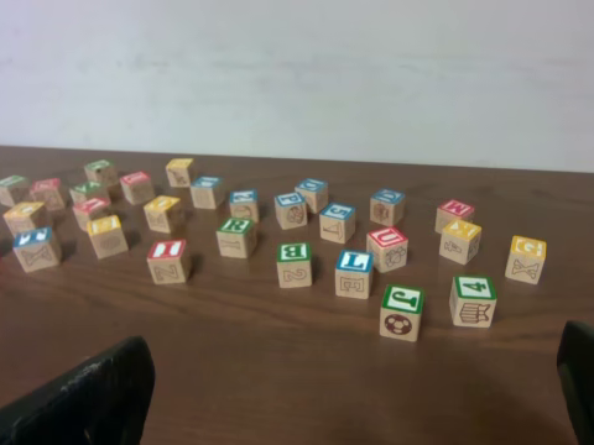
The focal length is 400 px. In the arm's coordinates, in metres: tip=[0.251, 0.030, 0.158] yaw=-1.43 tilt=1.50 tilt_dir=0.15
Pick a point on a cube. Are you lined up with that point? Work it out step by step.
Cube: at (402, 300)
Spot straight below the gripper: below the image
Error right in the image ≈ 0.041 m
Error up in the image ≈ 0.178 m
Image right, in the arm's axes = (cos(yaw), sin(yaw)) = (cos(-1.43), sin(-1.43)) = (0.140, -0.990)
Image up, in the arm's axes = (-sin(yaw), cos(yaw)) = (0.990, 0.140)
Move = error right × image right + error up × image up = 0.041 × (0.140, -0.990) + 0.178 × (0.990, 0.140) = (0.182, -0.016) m
Goal = tip + move = (0.251, 0.030) + (0.182, -0.016) = (0.433, 0.014) m
Length of the move = √(0.182² + (-0.016)²) = 0.183 m
Lined up (within 0.02 m)? 0.183 ≥ 0.02, so no
